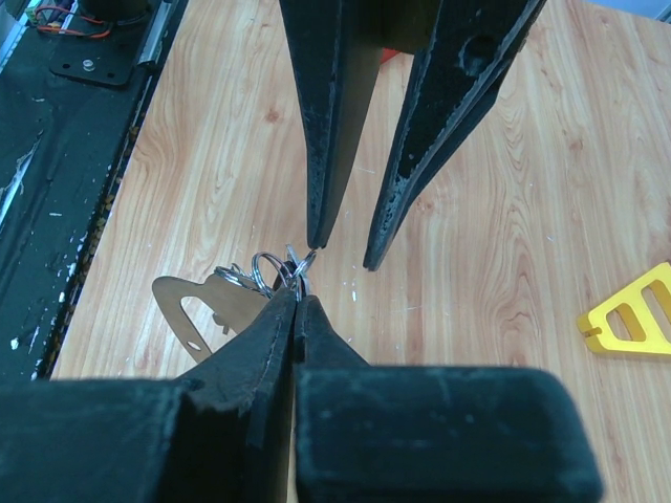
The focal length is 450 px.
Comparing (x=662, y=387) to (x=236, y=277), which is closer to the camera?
(x=236, y=277)

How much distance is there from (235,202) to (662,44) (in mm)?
677

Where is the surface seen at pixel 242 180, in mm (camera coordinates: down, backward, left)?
(-64, -406, 85)

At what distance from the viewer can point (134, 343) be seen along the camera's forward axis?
0.325 meters

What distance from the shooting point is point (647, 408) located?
0.404 metres

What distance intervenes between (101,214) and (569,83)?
567 millimetres

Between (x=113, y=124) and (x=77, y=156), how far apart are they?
4.6 centimetres

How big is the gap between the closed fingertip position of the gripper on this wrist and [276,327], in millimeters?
37

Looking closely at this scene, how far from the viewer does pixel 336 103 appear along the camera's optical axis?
0.404 ft

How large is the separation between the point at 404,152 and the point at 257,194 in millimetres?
293

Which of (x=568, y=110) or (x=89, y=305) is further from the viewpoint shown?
(x=568, y=110)

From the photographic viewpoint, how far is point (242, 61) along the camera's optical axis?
0.469m

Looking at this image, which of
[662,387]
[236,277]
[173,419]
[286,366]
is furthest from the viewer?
[662,387]

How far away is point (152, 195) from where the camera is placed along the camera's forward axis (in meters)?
0.379

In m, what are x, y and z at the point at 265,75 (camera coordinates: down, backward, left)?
(-0.184, -0.467, 0.074)

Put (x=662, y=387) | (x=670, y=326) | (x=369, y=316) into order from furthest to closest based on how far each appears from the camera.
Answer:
(x=670, y=326) > (x=662, y=387) > (x=369, y=316)

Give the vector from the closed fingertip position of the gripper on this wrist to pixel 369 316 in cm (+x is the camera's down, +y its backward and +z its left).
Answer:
(3.8, -22.9, -4.1)

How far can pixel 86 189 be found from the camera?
36.6 centimetres

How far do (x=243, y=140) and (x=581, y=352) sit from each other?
366mm

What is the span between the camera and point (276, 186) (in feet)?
1.350

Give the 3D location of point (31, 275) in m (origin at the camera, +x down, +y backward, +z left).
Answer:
(0.018, -0.327, 0.229)

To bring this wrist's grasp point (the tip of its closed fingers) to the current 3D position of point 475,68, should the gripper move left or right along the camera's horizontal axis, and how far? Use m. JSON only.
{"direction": "right", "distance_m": 0.046}

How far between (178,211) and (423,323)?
22.9 centimetres

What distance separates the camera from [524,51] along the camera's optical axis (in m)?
0.586

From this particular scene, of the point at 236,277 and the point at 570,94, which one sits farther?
the point at 570,94

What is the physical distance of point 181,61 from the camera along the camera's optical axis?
0.450 meters

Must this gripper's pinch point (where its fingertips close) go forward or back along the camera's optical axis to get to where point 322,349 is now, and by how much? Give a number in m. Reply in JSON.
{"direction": "back", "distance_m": 0.054}
